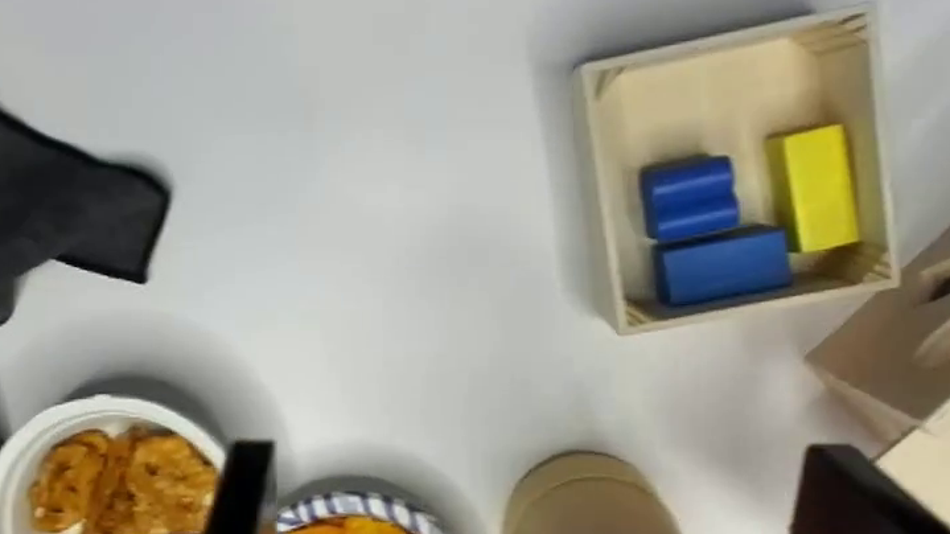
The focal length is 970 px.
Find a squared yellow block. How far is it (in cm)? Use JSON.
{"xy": [807, 152], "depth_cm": 48.3}
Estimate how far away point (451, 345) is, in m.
0.552
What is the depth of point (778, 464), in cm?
54.6
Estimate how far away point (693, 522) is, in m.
0.557
